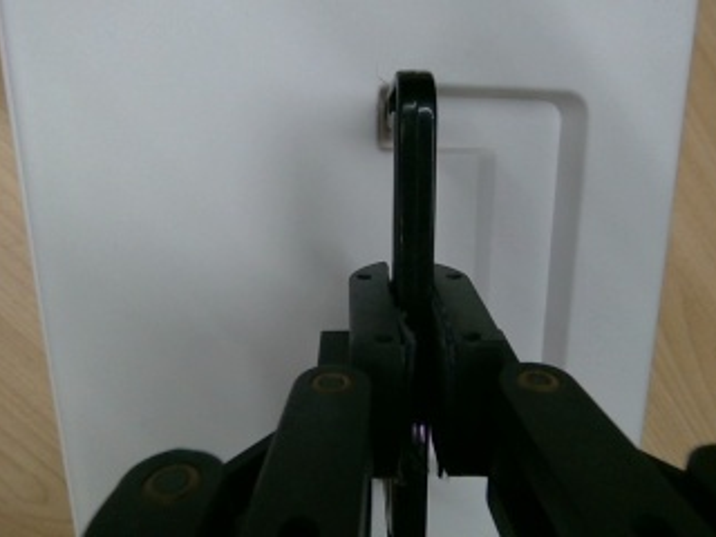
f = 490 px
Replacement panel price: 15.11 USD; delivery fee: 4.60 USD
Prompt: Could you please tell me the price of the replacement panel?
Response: 15.11 USD

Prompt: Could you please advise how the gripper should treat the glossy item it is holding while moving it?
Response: Keep a steady grip and move slowly.

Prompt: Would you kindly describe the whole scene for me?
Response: A dark gripper reaches in from the bottom of the view, with a glossy black, rounded bar-like item between its jaws. Beneath it is a large pale panel with a recessed, angular groove on the right. Light wood-grain surface shows along the left and right sides.

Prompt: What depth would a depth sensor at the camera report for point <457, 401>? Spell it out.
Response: Eight centimetres.

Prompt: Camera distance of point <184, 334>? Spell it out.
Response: Eighteen centimetres.

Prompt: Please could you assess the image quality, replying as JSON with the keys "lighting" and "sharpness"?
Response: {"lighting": "dim and fairly even", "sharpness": "slightly soft"}

